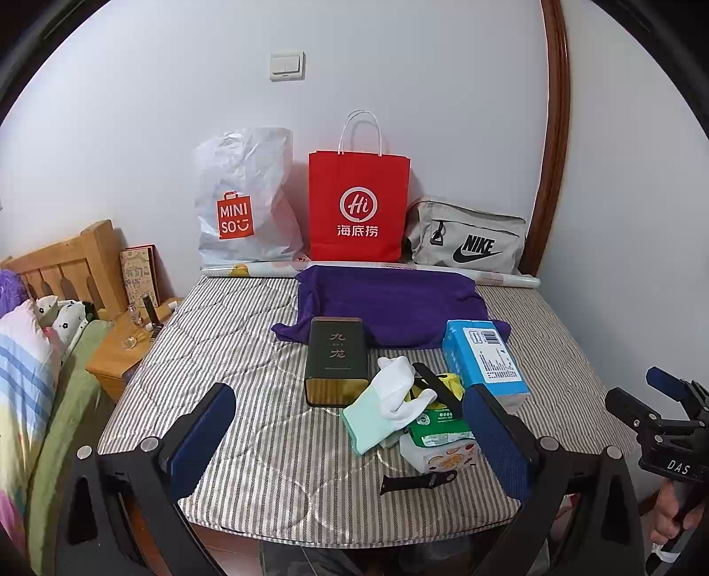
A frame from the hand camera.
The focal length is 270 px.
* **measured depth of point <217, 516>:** 0.208 meters
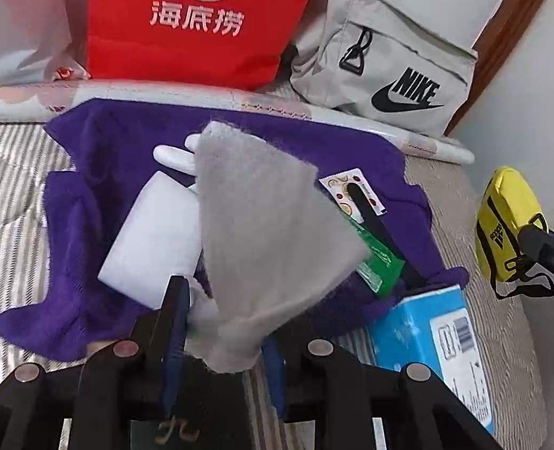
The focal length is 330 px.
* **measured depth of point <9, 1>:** 0.153 meters
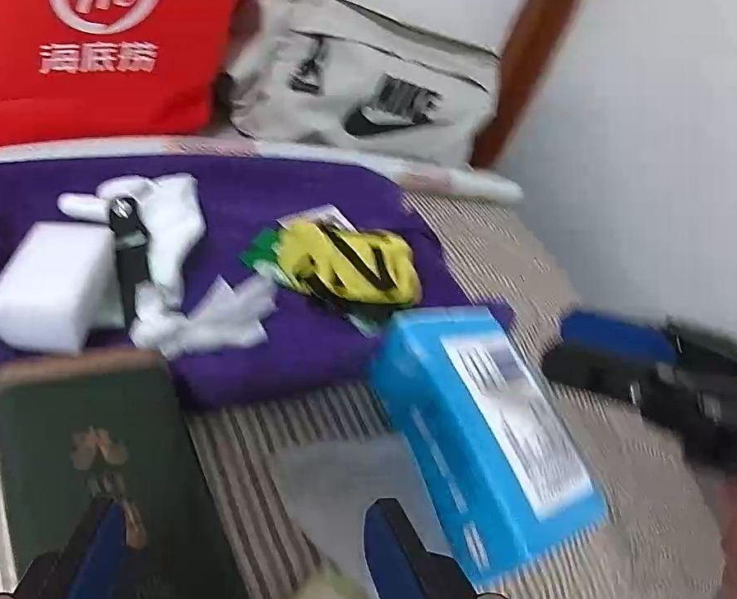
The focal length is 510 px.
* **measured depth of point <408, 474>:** 0.295 meters
